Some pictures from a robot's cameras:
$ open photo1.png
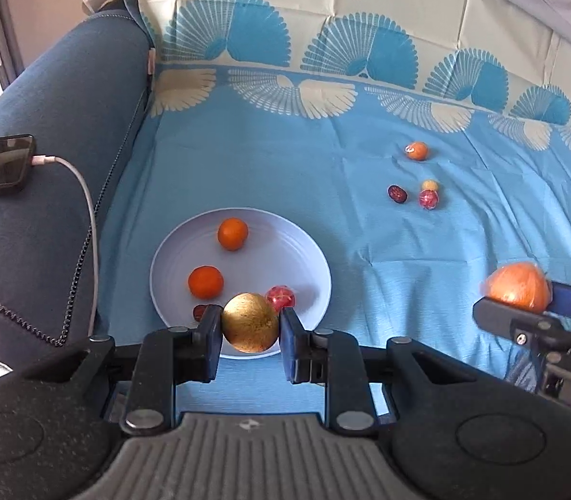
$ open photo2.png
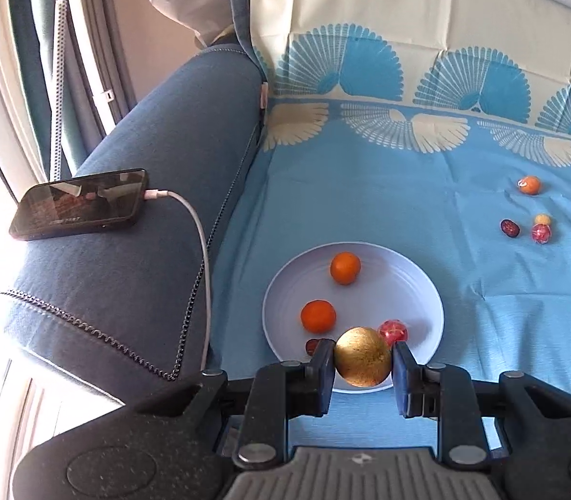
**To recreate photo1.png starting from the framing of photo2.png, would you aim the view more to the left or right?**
right

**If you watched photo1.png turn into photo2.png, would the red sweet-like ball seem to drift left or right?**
right

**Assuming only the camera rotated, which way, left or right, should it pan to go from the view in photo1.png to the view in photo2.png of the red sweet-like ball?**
left

